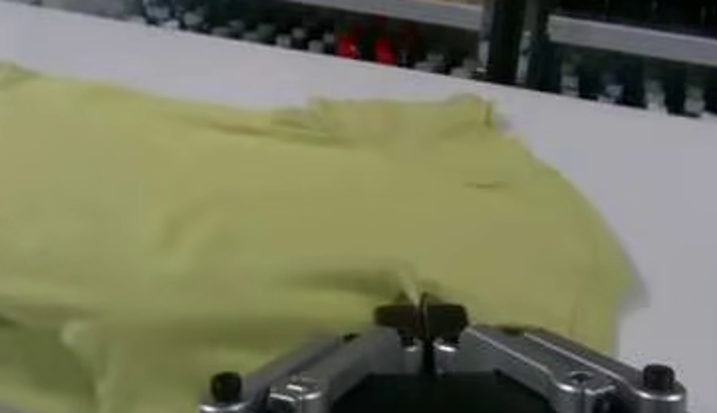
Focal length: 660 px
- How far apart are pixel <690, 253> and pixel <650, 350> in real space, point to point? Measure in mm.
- I get 99 mm.
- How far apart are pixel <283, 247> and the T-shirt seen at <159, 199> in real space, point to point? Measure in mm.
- I get 95 mm.
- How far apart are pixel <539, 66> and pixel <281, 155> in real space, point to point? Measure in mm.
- I get 674 mm.
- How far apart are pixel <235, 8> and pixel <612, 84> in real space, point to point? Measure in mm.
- I get 805 mm.
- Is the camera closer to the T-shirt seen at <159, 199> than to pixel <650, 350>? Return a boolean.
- false
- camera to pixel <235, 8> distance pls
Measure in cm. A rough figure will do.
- Its depth is about 143 cm.
